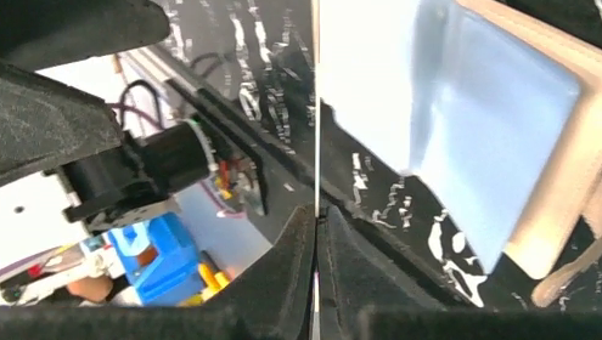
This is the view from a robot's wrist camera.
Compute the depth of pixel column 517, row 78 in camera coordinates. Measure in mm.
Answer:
From where the picture was taken, pixel column 517, row 78 is about 171 mm away.
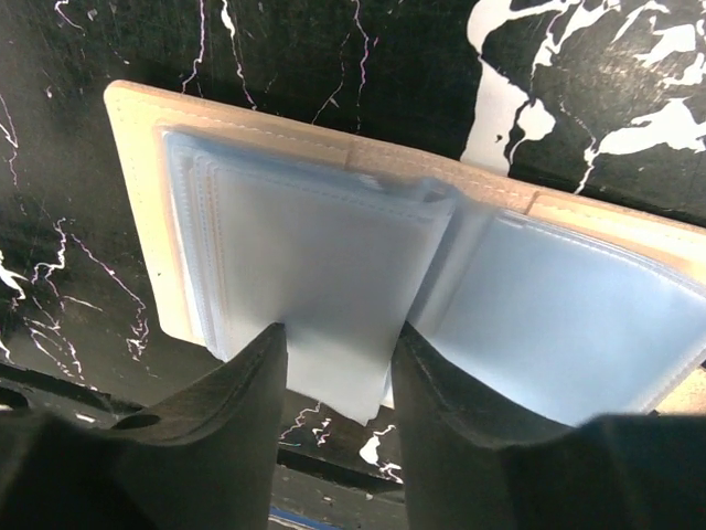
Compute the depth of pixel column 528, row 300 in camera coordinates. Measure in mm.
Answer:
From where the picture was taken, pixel column 528, row 300 is about 124 mm away.
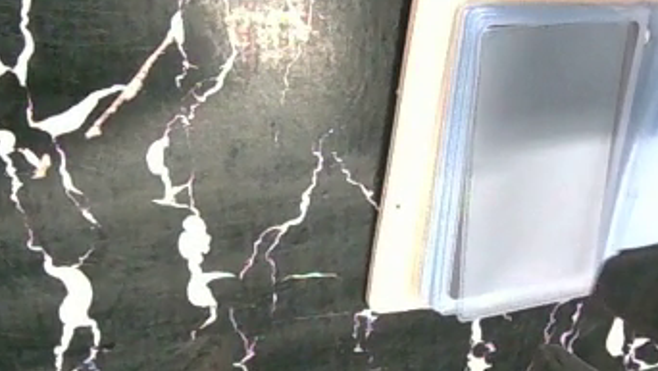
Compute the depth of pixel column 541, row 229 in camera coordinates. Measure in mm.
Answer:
From where the picture was taken, pixel column 541, row 229 is about 259 mm away.
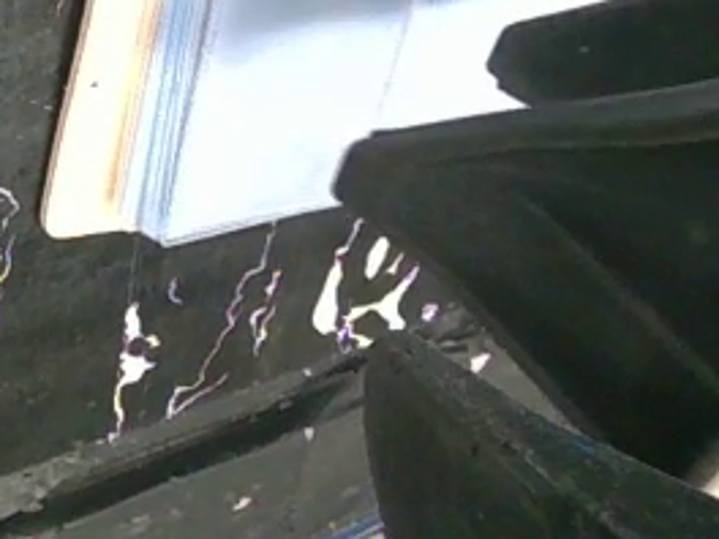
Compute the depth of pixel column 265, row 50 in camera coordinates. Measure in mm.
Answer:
From where the picture was taken, pixel column 265, row 50 is about 245 mm away.
